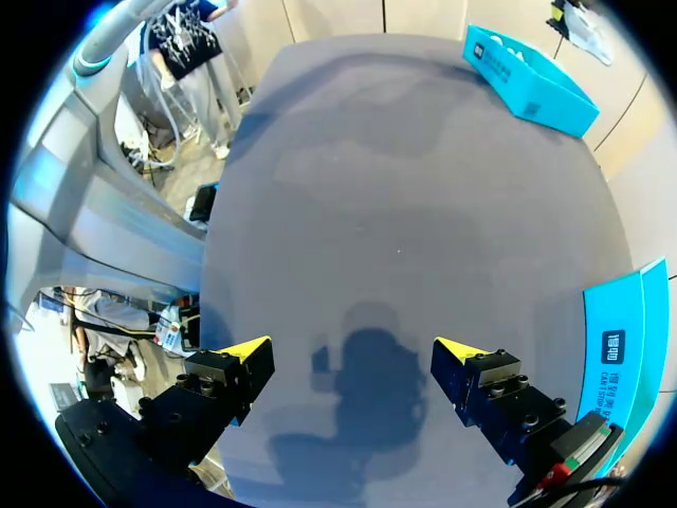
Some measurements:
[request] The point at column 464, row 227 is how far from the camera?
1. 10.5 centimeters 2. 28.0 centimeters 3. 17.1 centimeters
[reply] 2
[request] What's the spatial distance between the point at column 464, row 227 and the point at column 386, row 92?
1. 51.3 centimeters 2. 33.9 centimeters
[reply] 2
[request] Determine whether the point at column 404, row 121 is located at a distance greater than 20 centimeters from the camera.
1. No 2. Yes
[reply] 2
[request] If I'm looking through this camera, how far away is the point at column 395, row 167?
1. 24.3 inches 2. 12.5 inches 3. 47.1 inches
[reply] 2
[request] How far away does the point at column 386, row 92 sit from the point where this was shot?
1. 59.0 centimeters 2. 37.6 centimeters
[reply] 2
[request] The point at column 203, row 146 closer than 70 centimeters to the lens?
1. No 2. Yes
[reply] 1
